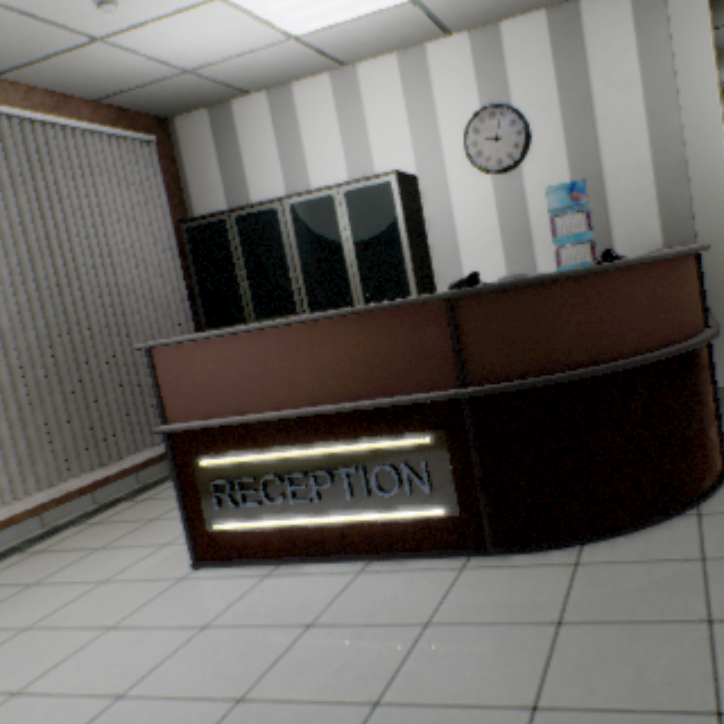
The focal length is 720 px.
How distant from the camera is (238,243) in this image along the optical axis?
6742mm

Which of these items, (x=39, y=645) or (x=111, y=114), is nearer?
(x=39, y=645)

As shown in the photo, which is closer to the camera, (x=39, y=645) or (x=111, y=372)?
(x=39, y=645)

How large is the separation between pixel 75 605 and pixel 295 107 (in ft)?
16.0

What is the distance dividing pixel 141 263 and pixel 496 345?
14.6 ft

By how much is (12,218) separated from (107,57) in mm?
1373

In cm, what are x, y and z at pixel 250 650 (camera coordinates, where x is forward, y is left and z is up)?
(280, 41, -111)

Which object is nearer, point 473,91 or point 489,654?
point 489,654

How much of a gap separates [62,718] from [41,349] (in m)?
3.55

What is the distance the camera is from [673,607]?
7.91ft

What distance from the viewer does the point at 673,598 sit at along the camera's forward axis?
2.47 m

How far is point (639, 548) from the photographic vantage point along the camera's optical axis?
9.67 ft

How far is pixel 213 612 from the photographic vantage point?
325cm

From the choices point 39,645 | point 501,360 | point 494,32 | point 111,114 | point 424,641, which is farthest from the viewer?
point 111,114

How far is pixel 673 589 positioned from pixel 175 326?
5.39 meters

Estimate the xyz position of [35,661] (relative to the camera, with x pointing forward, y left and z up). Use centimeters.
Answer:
(313, 134, -125)

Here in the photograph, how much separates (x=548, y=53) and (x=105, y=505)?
5.08m

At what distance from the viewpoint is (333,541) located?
351 centimetres

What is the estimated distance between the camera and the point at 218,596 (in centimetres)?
343

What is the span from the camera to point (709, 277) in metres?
5.65

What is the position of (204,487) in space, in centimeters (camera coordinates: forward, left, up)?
(374, 77, -64)

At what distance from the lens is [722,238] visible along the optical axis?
5.57 metres

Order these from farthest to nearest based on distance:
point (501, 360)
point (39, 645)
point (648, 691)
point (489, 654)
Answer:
point (39, 645), point (501, 360), point (489, 654), point (648, 691)
